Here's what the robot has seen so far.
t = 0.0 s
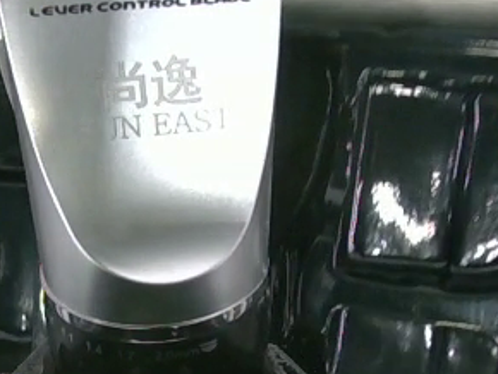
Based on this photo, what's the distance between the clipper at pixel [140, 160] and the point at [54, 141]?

0.5 inches

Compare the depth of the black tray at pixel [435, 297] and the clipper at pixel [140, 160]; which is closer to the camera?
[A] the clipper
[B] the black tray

A

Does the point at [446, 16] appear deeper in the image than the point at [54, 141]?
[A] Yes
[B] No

A

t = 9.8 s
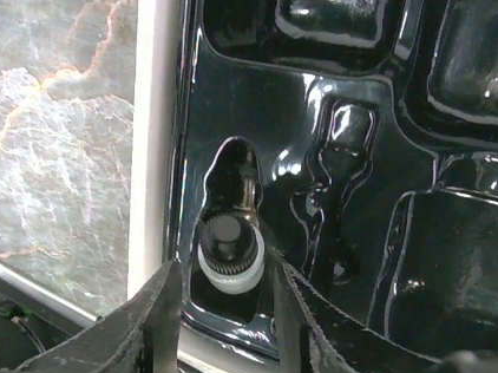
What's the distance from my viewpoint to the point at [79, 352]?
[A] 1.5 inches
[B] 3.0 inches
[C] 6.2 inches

B

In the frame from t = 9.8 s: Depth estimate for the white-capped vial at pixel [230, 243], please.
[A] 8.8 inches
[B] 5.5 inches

B

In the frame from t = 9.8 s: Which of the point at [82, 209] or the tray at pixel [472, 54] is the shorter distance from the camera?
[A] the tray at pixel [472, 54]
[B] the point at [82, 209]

A

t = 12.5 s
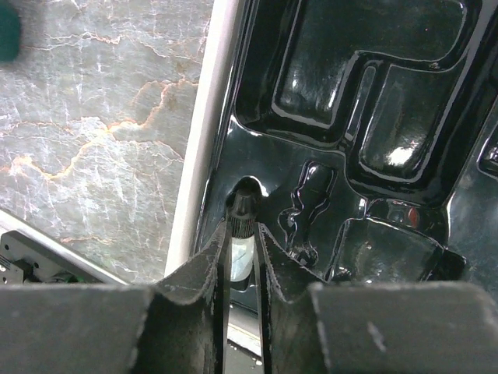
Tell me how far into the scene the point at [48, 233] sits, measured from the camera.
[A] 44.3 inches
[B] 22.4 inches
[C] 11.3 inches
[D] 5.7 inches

C

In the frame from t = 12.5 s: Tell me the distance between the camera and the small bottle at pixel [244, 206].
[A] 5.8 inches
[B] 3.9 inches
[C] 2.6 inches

A

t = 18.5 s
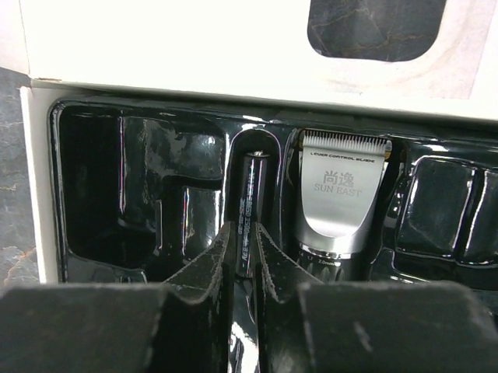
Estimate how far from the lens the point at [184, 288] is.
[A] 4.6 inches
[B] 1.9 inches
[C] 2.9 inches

C

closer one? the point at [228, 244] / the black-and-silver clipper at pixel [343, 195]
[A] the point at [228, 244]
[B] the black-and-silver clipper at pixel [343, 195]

A

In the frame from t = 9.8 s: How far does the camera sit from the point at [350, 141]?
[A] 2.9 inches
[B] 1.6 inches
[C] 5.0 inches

C

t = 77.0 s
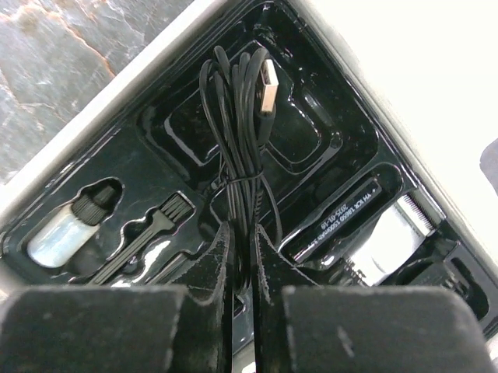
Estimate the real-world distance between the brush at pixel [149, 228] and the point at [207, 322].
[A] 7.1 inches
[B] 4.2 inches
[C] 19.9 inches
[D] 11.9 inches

B

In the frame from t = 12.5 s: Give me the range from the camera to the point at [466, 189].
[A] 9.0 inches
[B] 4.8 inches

B

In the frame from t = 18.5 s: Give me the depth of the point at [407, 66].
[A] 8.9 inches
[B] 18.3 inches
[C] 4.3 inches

C

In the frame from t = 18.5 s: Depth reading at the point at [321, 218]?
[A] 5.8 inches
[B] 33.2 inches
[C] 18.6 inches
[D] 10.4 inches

A

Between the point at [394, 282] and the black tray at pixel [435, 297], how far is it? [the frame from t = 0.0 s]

0.4 inches

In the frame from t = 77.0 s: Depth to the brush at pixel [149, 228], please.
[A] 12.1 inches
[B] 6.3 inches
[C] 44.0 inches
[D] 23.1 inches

B

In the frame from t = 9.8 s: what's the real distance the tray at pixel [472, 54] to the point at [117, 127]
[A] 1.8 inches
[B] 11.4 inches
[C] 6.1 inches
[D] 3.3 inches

C

